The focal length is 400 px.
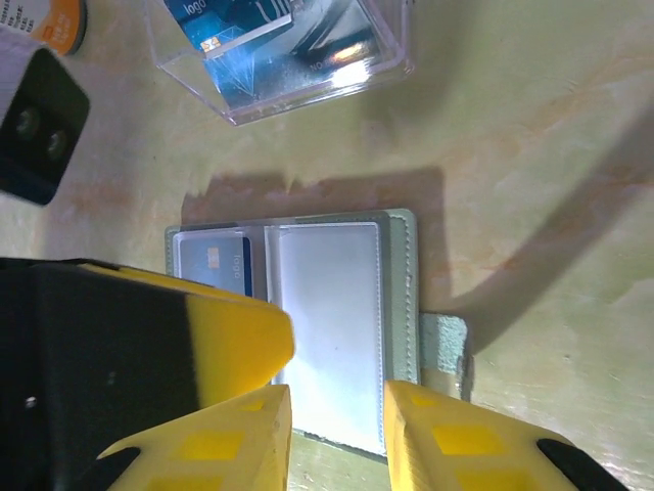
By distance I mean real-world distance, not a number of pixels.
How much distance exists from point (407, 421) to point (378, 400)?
96mm

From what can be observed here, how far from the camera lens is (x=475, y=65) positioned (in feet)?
0.466

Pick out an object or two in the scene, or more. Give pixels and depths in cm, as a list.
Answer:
- blue card (245, 26): 16.3 cm

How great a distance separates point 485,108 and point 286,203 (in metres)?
0.098

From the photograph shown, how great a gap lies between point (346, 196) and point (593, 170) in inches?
3.59

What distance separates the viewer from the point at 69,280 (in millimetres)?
90

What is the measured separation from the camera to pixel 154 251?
261mm

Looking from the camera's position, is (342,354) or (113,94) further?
(113,94)

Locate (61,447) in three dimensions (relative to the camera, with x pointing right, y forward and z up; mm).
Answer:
(-59, 87, -45)

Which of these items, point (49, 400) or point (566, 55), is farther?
point (566, 55)

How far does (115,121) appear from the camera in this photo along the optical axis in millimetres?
284

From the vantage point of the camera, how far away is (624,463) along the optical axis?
121mm

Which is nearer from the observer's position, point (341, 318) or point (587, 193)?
point (587, 193)

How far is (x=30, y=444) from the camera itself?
0.088 m

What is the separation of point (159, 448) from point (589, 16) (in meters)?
0.161

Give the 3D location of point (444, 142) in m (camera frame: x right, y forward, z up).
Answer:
(0.043, 0.150, 0.039)

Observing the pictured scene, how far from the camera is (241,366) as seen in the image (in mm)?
108

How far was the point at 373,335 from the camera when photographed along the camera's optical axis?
16.1cm
